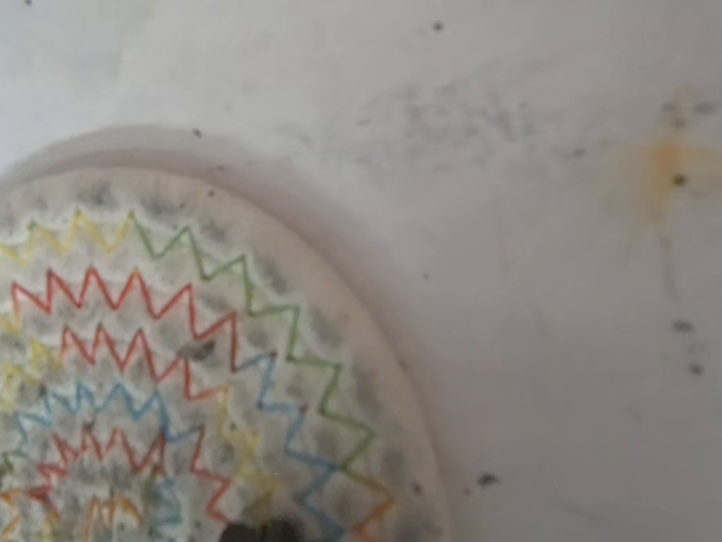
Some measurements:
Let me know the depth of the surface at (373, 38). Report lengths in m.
0.091 m from the camera.
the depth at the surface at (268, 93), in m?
It's about 0.095 m away.
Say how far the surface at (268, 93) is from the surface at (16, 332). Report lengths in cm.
~5.6 cm
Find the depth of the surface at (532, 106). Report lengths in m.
It's about 0.088 m away.
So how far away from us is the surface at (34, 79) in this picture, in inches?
4.1 in, roughly.
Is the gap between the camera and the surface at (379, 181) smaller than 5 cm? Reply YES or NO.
NO.
